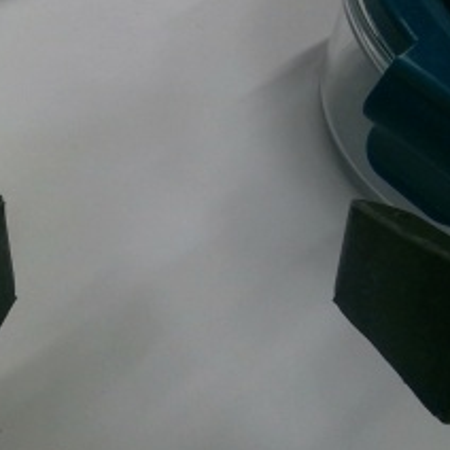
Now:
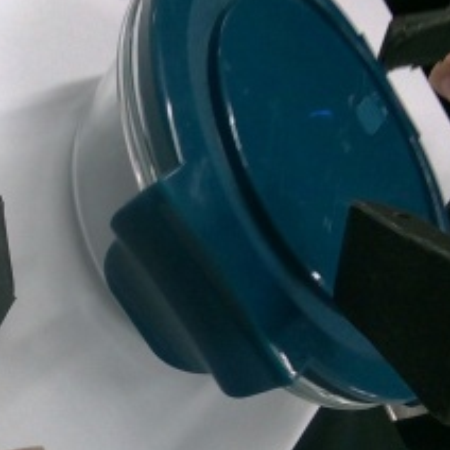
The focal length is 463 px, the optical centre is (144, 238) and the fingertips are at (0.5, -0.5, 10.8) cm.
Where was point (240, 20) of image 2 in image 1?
out of view
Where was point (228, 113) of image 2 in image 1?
out of view
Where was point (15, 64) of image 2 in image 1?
[258, 50]
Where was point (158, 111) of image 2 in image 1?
[384, 13]
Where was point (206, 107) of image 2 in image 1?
out of view
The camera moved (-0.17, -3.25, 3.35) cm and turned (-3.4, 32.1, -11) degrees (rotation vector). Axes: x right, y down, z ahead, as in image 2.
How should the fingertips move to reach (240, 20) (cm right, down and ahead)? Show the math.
In image 1: out of view, so can't triangulate
Depth ≈ 12.1 cm
Right of the camera = (x − centre x) × depth / focal length = (240 − 144) × 12.1 / 463 = 2.5 cm
Down from the camera = (y − centre y) × depth / focal length = (20 − 238) × 12.1 / 463 = -5.7 cm
Offset = (right, down, depth) − fingertips = (2.5, -5.7, 12.1) − (0.5, -0.5, 10.8) = (2.0, -5.2, 1.3) cm
Between the fingers? no
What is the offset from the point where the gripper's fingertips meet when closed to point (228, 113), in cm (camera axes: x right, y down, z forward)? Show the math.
In image 1: out of view, so can't triangulate
Depth ≈ 11.0 cm
Right of the camera = (x − centre x) × depth / focal length = (228 − 144) × 11.0 / 463 = 2.0 cm
Down from the camera = (y − centre y) × depth / focal length = (113 − 238) × 11.0 / 463 = -3.0 cm
Offset = (right, down, depth) − fingertips = (2.0, -3.0, 11.0) − (0.5, -0.5, 10.8) = (1.5, -2.5, 0.2) cm
Between the fingers? no
